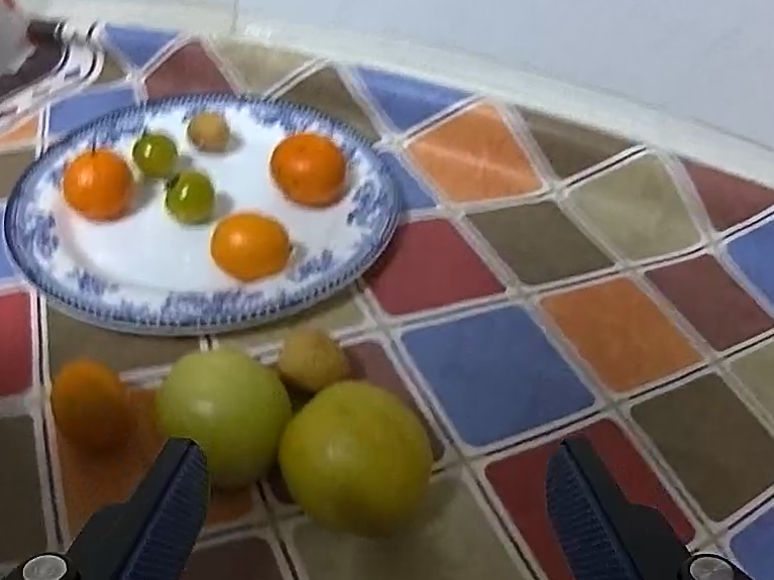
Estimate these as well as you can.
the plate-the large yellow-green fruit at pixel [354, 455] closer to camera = large yellow-green fruit
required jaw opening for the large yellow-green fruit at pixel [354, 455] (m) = 0.048
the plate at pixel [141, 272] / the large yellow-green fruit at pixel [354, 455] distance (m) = 0.161
